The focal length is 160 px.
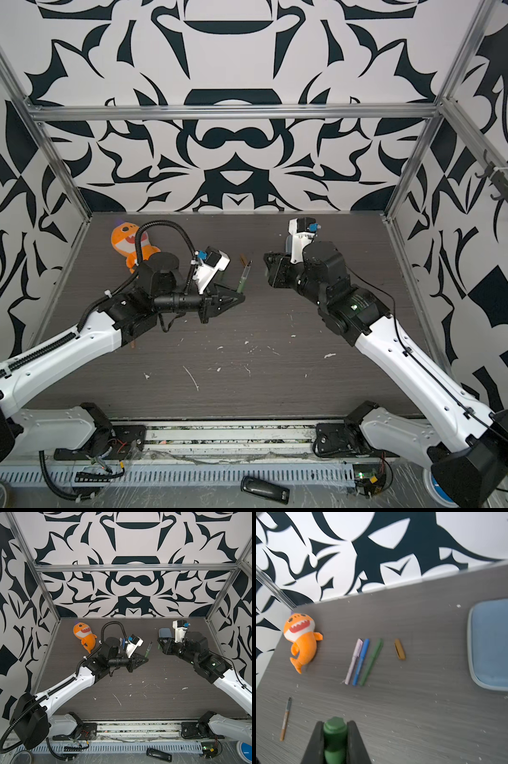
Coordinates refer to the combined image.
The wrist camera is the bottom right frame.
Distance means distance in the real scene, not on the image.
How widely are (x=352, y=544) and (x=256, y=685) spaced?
70.9 cm

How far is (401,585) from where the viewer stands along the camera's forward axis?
23.84 inches

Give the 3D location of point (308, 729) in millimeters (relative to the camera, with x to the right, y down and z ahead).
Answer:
(-208, 248, 417)

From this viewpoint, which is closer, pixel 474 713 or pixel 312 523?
pixel 474 713

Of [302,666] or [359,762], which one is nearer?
[359,762]

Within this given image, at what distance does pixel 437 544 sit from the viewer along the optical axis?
19.88 inches

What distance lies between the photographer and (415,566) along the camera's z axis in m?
0.563

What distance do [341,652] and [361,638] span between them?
8.0cm

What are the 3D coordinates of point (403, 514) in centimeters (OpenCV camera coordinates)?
(4.8, -29.9, 44.6)

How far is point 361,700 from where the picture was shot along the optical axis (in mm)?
418

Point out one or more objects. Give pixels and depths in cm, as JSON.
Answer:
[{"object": "green cap", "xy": [335, 730], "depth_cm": 7.6}]

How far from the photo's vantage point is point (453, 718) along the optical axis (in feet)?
1.167

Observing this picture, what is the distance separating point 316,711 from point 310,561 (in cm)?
51.5

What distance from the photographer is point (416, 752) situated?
0.340 m

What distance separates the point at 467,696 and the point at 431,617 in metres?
0.196

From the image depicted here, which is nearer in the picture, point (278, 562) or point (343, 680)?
point (343, 680)

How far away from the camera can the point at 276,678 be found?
559 millimetres

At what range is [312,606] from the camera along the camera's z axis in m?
0.721
